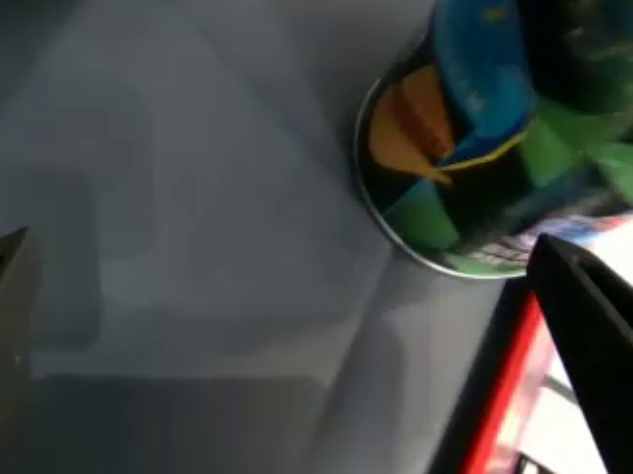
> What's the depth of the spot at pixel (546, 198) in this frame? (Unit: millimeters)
122 mm.
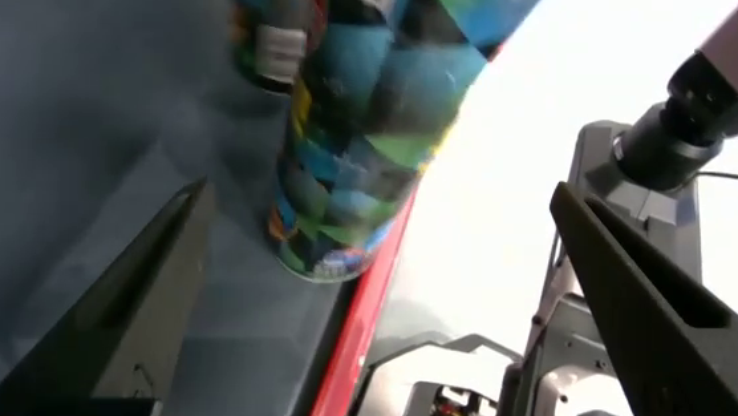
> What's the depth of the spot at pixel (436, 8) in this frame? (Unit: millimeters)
91 mm.
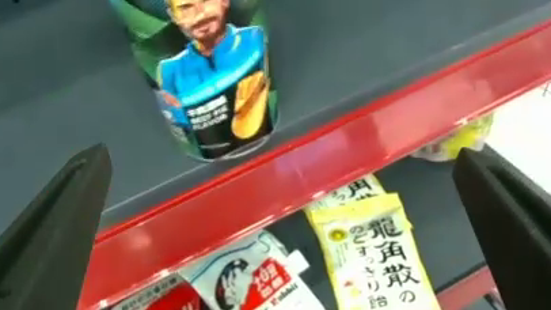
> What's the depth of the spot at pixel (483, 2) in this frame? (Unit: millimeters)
305 mm.
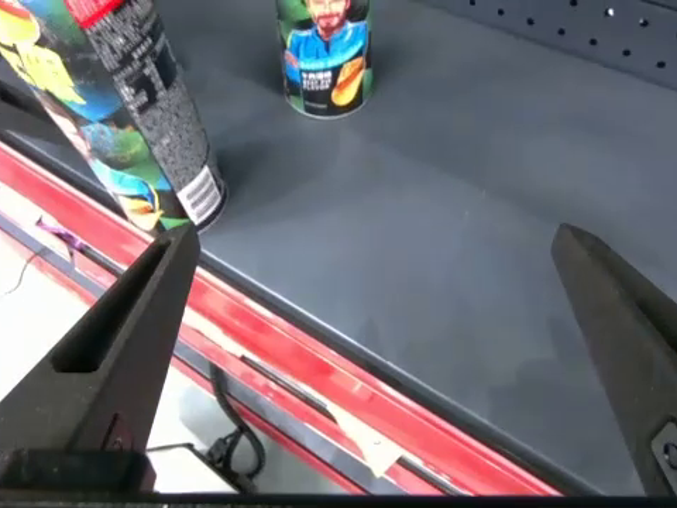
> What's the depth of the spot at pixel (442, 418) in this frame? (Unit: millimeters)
233 mm.
